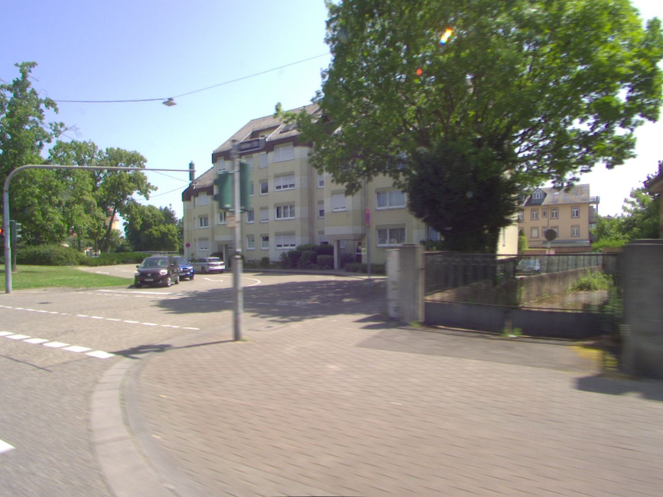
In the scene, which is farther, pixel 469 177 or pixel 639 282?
pixel 469 177

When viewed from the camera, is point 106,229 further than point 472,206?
Yes

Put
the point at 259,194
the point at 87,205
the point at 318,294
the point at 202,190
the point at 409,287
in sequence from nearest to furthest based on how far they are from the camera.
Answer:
the point at 409,287 < the point at 318,294 < the point at 259,194 < the point at 202,190 < the point at 87,205

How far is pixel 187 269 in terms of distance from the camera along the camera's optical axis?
27.2 meters

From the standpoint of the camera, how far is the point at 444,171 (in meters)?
13.6

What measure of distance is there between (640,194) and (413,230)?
31.9 meters

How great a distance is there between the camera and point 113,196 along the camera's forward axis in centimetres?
6556

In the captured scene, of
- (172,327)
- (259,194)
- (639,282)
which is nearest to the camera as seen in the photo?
(639,282)

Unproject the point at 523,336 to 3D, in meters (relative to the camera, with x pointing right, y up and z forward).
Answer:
(3.28, -1.46, 7.05)

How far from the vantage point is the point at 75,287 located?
19.6 meters

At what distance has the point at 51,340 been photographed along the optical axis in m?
7.41

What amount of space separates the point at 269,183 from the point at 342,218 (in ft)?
38.6

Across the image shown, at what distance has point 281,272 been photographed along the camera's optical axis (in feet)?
107

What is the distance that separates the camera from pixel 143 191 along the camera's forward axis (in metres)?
70.8

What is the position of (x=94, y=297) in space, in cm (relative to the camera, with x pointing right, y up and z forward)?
(-925, -184, 1549)

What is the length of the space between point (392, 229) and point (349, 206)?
12.0ft

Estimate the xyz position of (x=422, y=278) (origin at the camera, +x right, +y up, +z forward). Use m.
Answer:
(1.81, -0.57, 8.15)

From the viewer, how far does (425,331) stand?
24.8ft

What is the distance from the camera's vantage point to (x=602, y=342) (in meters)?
6.50

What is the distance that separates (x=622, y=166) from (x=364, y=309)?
11.7m

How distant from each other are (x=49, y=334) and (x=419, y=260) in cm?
758

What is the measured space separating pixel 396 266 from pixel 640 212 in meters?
45.8

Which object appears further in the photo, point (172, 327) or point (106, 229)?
point (106, 229)
